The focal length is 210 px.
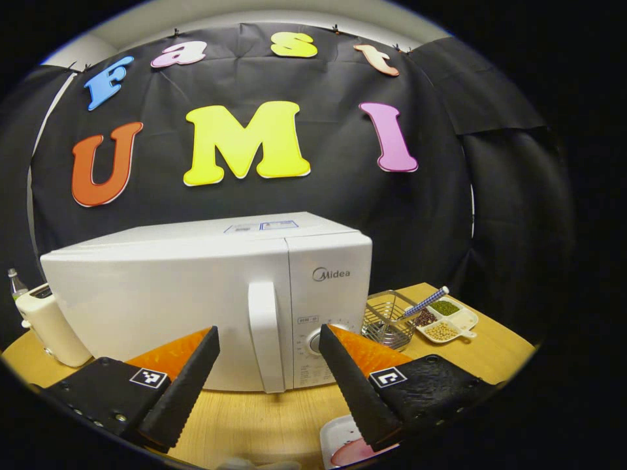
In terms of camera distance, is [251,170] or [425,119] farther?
[425,119]

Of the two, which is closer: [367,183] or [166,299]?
[166,299]

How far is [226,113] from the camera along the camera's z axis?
46.9 cm

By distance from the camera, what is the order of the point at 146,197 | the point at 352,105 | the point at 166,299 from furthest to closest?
1. the point at 352,105
2. the point at 146,197
3. the point at 166,299

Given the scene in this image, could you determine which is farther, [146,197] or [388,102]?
[388,102]

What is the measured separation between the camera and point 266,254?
146 mm

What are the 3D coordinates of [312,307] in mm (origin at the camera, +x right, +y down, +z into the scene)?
(1, 69, 167)

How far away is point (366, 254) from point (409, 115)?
0.752m

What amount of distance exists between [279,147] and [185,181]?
28.0 centimetres

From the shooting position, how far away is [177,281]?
0.434 feet

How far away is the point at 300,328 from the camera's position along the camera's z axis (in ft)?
0.559

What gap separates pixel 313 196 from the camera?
56.3 cm

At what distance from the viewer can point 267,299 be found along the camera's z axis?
139 mm

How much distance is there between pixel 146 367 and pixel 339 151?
643 mm

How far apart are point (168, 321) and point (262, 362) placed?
9.4cm

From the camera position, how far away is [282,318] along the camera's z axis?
163 millimetres

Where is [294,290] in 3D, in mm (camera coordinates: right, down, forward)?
(-14, 50, 158)

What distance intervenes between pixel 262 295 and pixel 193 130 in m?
0.570

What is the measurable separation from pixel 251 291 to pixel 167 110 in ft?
2.154

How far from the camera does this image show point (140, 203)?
0.414m

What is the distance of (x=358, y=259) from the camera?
16.5cm

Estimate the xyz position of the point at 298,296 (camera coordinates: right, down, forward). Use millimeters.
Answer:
(-11, 56, 160)

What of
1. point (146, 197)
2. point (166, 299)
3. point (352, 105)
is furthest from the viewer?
point (352, 105)
